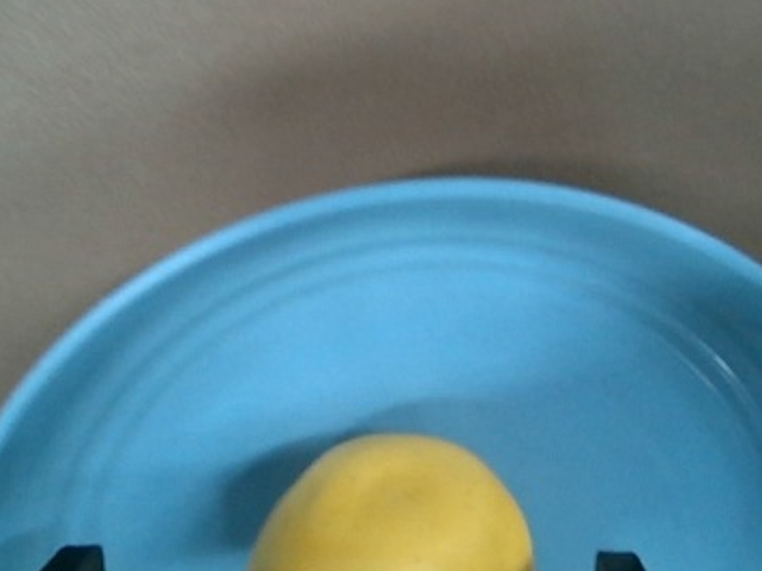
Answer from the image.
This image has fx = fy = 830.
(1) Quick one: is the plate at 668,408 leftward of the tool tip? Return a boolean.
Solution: False
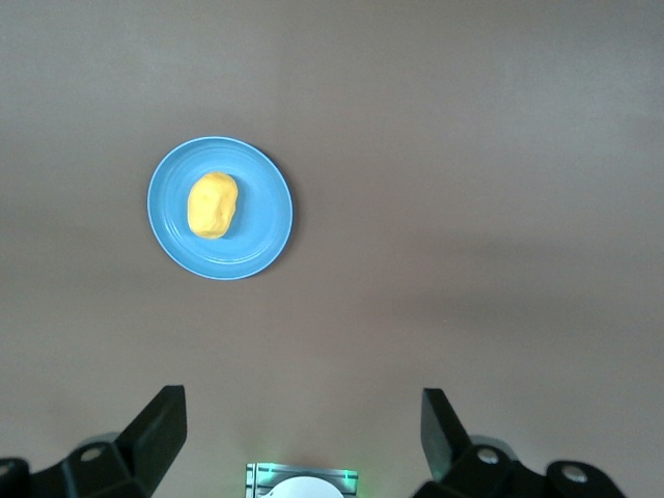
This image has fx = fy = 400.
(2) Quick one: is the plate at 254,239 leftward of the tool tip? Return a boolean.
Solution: True
